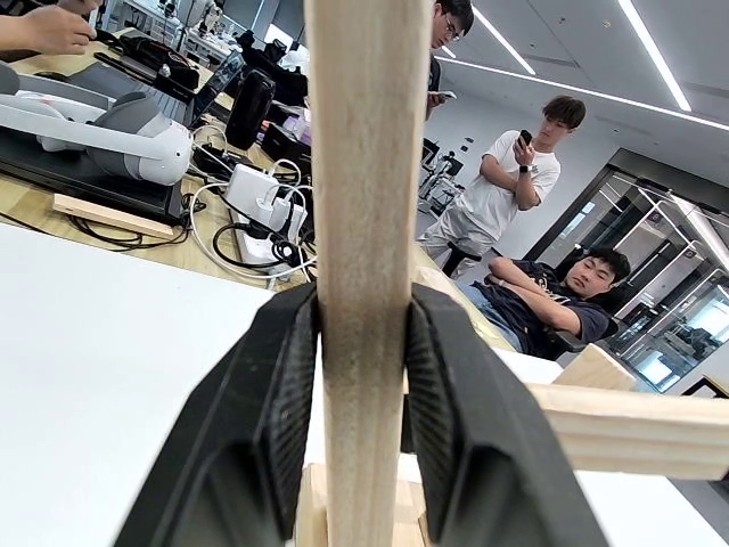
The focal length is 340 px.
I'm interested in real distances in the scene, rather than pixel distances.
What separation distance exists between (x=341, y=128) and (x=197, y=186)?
675 mm

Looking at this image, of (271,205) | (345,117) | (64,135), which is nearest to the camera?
(345,117)

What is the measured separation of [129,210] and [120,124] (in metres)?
0.110

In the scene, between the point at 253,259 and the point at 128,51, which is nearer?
the point at 253,259

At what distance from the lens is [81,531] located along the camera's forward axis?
0.671ft

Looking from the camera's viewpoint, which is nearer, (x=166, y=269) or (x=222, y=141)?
(x=166, y=269)

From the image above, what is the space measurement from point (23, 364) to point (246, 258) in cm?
30.7

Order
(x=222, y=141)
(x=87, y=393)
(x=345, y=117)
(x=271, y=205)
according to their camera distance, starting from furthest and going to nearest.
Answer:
(x=222, y=141)
(x=271, y=205)
(x=87, y=393)
(x=345, y=117)

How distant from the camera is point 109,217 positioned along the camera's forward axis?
43.4 cm

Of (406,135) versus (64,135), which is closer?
(406,135)

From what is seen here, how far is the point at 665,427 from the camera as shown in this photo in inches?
4.65

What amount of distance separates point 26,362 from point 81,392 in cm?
4.6

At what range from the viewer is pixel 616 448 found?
4.78 inches

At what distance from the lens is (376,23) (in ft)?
0.208

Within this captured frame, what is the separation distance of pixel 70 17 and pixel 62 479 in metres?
0.925

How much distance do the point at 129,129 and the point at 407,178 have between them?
0.529 metres

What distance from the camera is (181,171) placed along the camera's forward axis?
1.678ft

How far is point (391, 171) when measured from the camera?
0.240 ft

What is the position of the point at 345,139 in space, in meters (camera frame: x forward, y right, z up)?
(0.071, -0.003, 0.029)

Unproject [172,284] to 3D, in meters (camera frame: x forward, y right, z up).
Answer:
(0.415, -0.228, -0.002)

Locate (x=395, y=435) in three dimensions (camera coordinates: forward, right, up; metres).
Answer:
(0.098, 0.009, -0.043)

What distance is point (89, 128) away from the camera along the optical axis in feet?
1.407

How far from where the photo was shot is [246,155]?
3.407 ft
